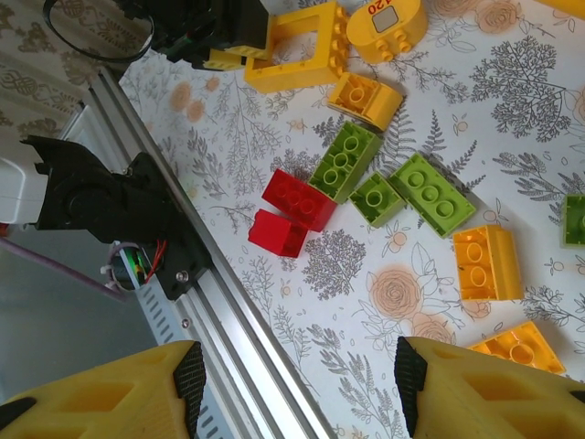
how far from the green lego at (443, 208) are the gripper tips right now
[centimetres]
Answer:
21.0
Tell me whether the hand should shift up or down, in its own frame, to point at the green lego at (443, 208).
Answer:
down
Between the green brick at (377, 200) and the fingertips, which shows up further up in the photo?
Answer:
the green brick at (377, 200)
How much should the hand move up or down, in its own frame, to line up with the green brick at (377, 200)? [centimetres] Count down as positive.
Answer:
3.7
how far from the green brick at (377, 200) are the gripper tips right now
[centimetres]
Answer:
21.1
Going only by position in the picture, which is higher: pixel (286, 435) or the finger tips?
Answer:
the finger tips
